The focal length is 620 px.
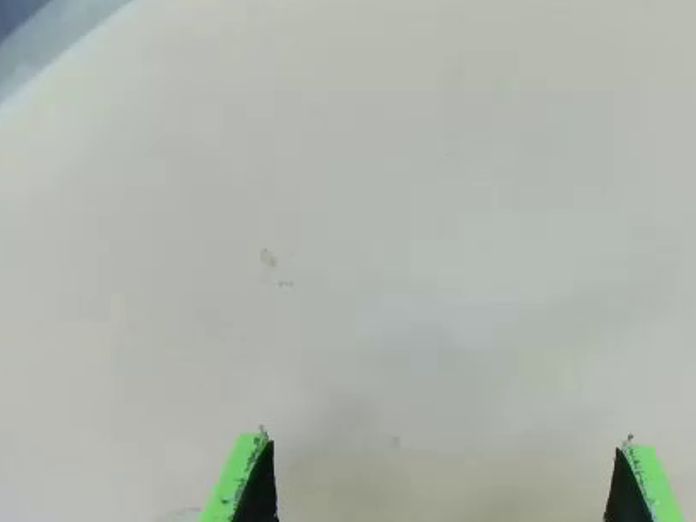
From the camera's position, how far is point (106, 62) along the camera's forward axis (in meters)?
0.299

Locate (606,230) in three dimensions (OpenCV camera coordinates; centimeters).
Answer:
(10.0, -1.3, 22.6)

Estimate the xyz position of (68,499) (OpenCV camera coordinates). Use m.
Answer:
(-0.139, 0.113, 0.265)

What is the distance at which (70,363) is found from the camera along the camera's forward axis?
0.904 ft

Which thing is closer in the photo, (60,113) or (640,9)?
(640,9)

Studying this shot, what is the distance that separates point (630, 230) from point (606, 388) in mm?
63

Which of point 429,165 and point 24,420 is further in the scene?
point 24,420

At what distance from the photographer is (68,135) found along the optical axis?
298 millimetres

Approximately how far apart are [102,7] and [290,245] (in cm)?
128.0

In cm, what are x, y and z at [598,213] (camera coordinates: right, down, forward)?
(9.7, -2.0, 22.8)

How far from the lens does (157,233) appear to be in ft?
0.897

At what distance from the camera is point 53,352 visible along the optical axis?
0.279 meters

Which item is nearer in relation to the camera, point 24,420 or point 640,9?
point 640,9

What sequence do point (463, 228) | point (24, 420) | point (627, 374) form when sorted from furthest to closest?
point (24, 420) > point (463, 228) > point (627, 374)

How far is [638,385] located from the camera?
213 mm

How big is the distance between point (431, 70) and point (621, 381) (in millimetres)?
150

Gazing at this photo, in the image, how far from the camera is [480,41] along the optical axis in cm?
25.1

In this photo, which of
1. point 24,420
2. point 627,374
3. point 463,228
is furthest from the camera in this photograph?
point 24,420

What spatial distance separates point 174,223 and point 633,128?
7.95 inches

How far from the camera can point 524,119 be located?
24.0 cm

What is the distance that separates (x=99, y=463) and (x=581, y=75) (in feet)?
0.904

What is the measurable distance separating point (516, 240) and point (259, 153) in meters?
0.116

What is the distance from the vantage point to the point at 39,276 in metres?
0.288
